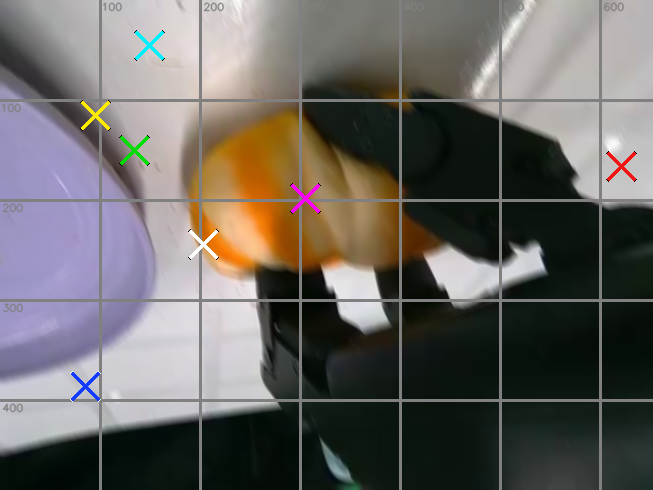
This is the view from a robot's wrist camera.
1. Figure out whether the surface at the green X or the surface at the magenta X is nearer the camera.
surface at the magenta X
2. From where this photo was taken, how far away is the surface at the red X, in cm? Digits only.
20.9
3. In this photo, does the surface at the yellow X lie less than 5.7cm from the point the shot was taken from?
nope
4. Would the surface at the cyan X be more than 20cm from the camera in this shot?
nope
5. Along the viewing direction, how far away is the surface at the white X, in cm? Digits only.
14.0
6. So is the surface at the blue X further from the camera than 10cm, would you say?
yep
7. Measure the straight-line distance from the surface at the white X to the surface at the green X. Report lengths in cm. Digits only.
4.2
